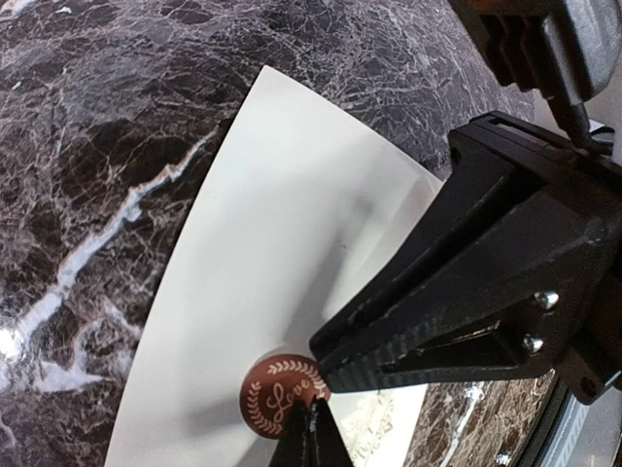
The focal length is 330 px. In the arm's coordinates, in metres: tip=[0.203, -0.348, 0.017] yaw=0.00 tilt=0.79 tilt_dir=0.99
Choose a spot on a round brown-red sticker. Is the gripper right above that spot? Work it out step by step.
Round brown-red sticker: pixel (286, 378)
Going straight down, the gripper lands at: (301, 406)
Offset right in the picture ≈ -0.007 m
Offset up in the picture ≈ 0.010 m
Picture right, in the arm's axes = (cos(yaw), sin(yaw)) = (cos(0.00), sin(0.00)) = (1.000, 0.000)
Picture up, in the arm's axes = (-sin(yaw), cos(yaw)) = (0.000, 1.000)
Move = offset right · picture right + offset up · picture up = -0.007 · (1.000, 0.000) + 0.010 · (0.000, 1.000) = (-0.007, 0.010) m
Target = tip + move = (0.203, -0.348) + (-0.007, 0.010) = (0.196, -0.338) m
Distance to move = √((-0.007)² + 0.010²) = 0.012 m
Lined up (within 0.02 m)? 0.012 < 0.02, so yes
